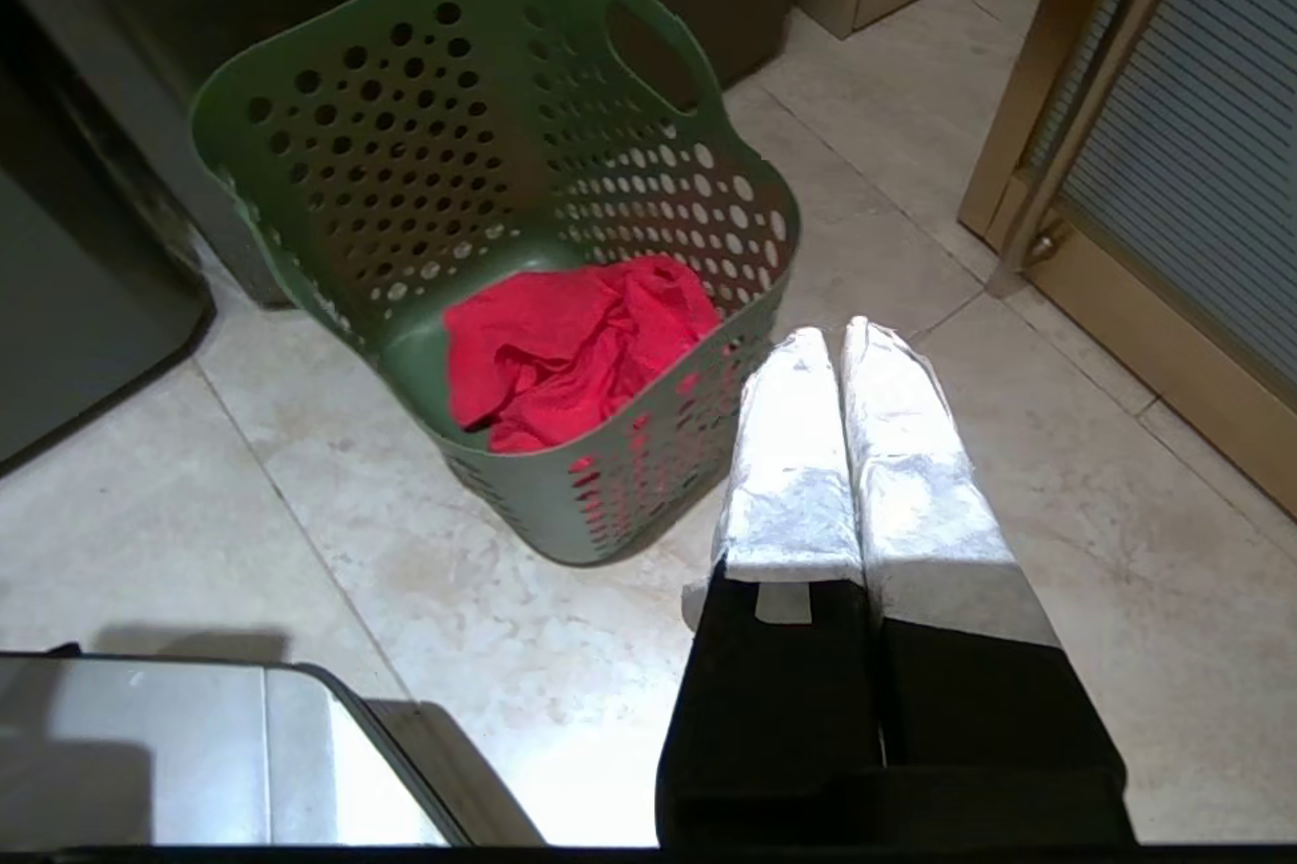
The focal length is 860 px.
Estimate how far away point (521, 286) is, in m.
0.81
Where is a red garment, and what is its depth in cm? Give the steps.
Position in the image: (575, 344)
Endpoints: (449, 404), (699, 279)
Span in pixels = sqrt((699 - 449)^2 + (404 - 279)^2) = 280 px
True span ≈ 24.8 cm
Depth = focal length * true span / span in pixels = 860 * 24.8 / 280 = 76.2 cm
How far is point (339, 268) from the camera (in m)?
0.71
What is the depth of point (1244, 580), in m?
0.76
